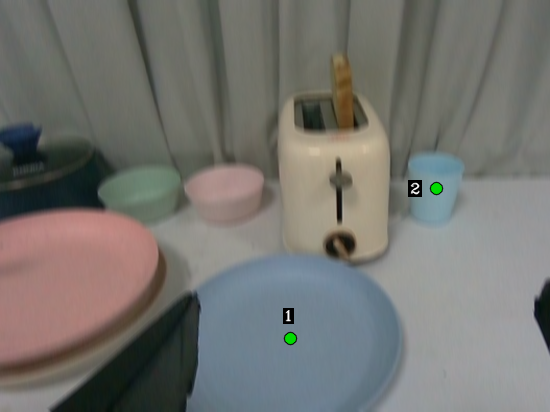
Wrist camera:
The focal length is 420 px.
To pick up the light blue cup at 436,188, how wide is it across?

6.6 cm

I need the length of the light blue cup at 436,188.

10.5 cm

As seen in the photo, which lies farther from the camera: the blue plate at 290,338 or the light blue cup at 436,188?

the light blue cup

